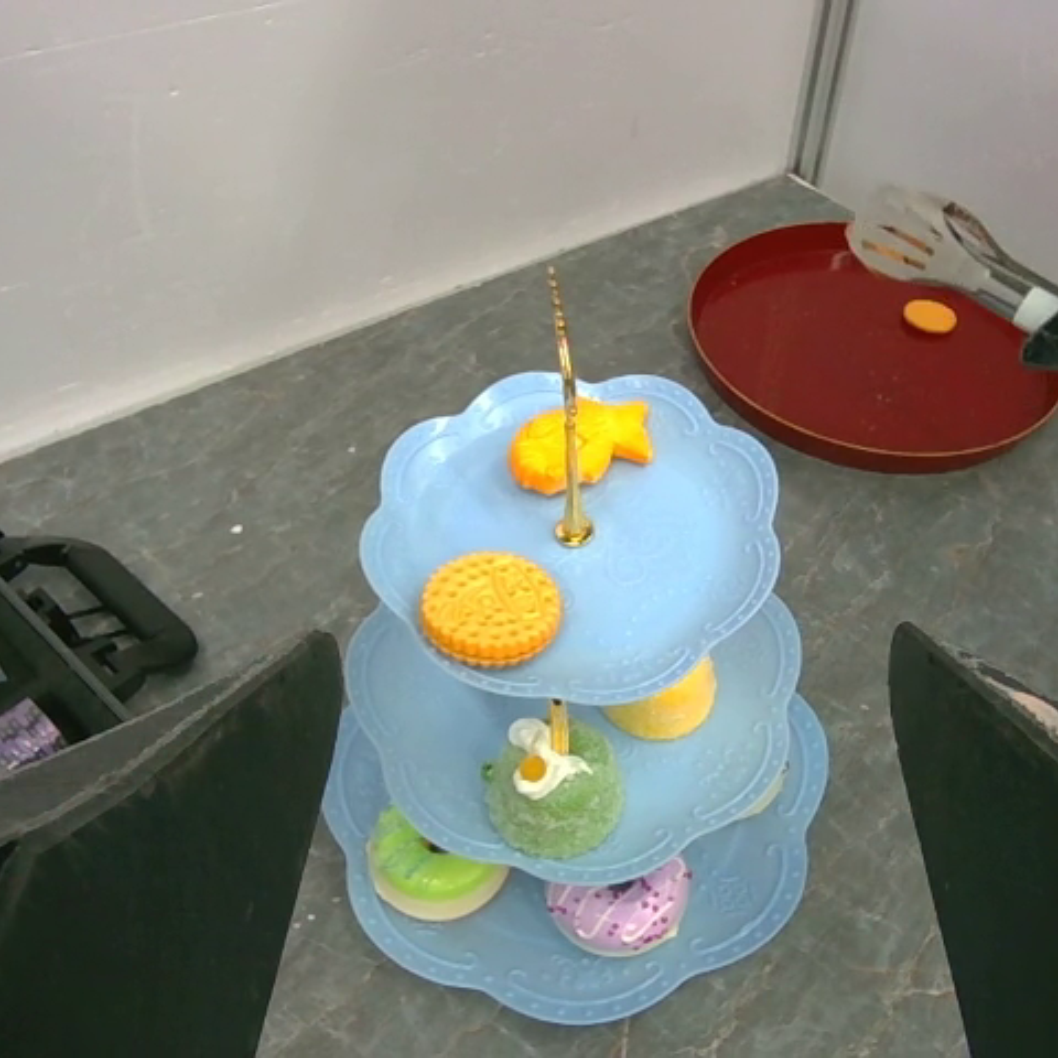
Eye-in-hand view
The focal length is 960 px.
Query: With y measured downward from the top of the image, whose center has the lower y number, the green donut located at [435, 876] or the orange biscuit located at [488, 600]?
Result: the orange biscuit
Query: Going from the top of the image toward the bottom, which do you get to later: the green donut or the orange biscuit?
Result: the green donut
